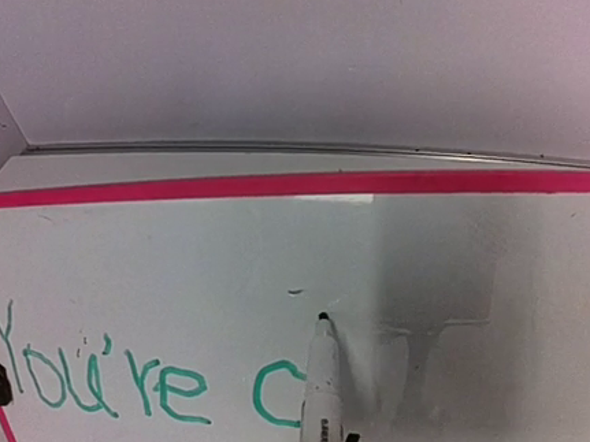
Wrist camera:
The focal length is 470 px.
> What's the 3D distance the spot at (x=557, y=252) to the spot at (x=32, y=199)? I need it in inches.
Taking depth into account, the spot at (x=557, y=252) and the spot at (x=32, y=199) are 7.0 in apart.
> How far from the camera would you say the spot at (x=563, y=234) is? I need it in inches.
The distance from the camera to the spot at (x=563, y=234) is 4.6 in.
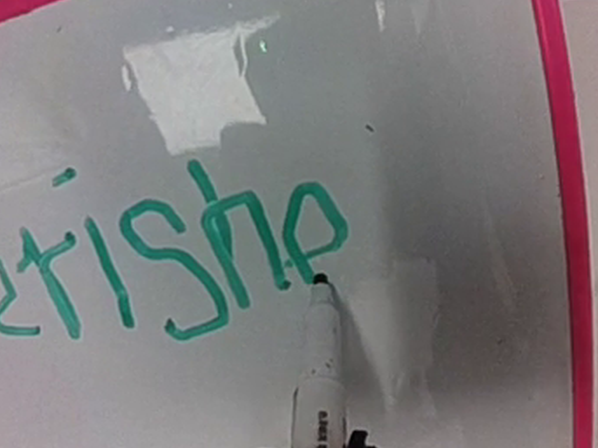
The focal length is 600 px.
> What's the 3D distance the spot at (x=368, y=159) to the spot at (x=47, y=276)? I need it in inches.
Taking depth into account, the spot at (x=368, y=159) and the spot at (x=47, y=276) are 3.3 in apart.
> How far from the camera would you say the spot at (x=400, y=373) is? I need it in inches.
The distance from the camera to the spot at (x=400, y=373) is 5.7 in.
